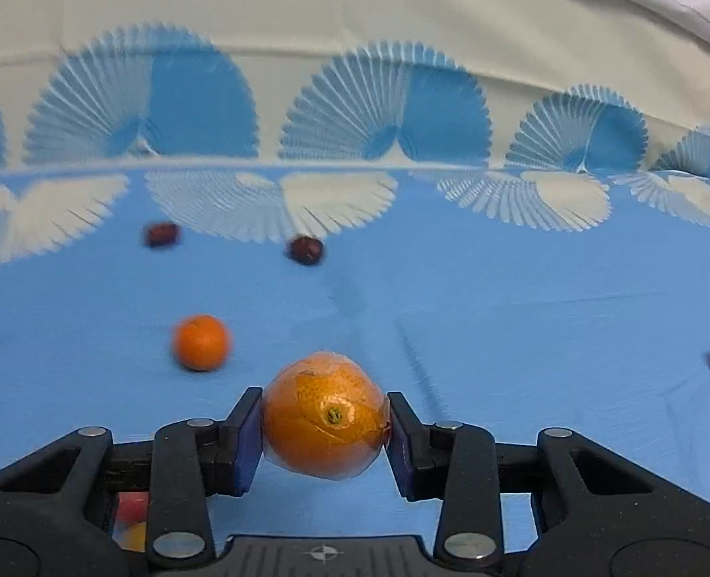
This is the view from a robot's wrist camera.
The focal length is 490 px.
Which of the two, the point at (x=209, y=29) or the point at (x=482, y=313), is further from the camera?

It's the point at (x=209, y=29).

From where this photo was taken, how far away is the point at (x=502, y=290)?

Looks like 15.5 inches.

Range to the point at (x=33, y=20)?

Its depth is about 15.8 inches.

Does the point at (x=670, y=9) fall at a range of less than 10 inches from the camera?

No

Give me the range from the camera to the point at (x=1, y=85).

16.4 inches from the camera.

